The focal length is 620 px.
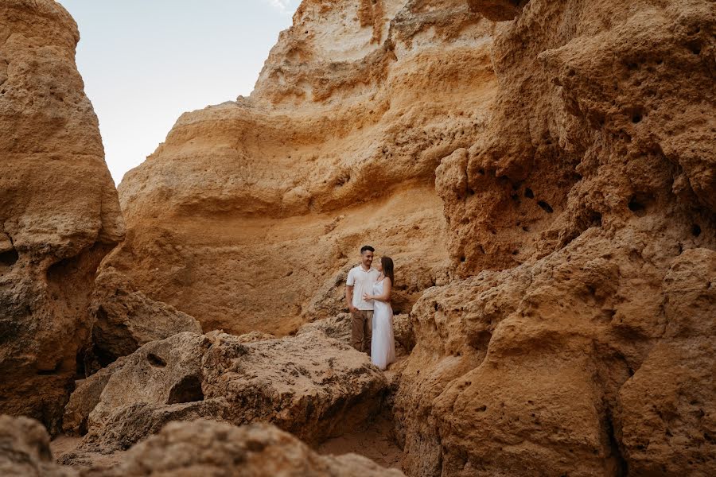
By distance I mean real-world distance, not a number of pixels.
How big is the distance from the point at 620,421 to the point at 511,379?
493 millimetres

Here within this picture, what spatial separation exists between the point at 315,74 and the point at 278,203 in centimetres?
318

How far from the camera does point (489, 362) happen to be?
121 inches

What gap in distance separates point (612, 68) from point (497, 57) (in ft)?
7.55

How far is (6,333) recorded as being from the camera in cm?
542

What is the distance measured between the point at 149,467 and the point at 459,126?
8.08 meters

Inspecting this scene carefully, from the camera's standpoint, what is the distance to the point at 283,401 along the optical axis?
3559 millimetres

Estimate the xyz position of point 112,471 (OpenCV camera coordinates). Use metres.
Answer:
(-0.59, 0.56, 1.50)

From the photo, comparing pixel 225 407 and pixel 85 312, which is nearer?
pixel 225 407

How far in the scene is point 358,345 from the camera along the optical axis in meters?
6.43

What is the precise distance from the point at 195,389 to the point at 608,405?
10.1 ft

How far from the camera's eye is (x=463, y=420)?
9.84ft

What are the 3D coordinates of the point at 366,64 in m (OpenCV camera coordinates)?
(0.16, -3.27, 11.76)

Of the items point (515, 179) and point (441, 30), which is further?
point (441, 30)

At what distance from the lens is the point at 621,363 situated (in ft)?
9.38

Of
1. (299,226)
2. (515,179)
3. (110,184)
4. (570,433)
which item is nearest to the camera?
(570,433)

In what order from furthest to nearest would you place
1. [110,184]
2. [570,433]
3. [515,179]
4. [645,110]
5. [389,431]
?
[110,184] → [515,179] → [389,431] → [645,110] → [570,433]

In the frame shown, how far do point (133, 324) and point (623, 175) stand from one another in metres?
5.39

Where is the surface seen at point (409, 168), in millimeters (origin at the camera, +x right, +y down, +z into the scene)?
(764, -1049, 9297)

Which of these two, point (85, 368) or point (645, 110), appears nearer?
point (645, 110)

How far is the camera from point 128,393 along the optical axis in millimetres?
5047

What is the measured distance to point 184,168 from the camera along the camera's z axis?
10.5 metres

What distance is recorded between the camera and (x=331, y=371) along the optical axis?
13.3 feet
